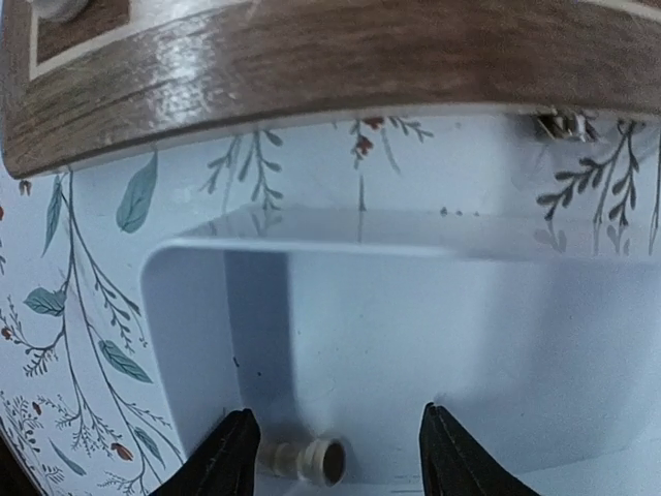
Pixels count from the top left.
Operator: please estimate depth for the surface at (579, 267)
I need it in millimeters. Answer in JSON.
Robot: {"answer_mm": 84}
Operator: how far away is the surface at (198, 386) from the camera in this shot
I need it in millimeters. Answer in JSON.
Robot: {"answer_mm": 85}
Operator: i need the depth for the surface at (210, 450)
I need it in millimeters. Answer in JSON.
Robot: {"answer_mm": 70}
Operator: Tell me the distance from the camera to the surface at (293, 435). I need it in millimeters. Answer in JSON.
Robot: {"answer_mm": 107}
